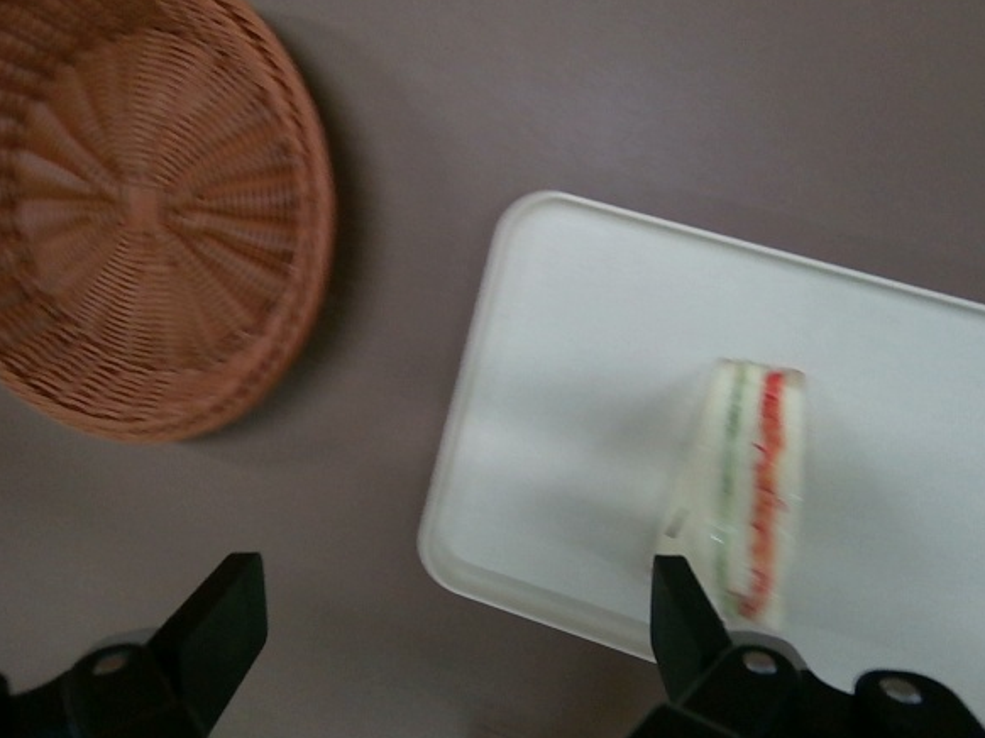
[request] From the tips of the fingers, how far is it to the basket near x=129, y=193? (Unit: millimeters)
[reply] 393 millimeters
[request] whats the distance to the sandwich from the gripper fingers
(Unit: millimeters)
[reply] 281 millimeters
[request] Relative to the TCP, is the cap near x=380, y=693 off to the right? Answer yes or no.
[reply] not in the image
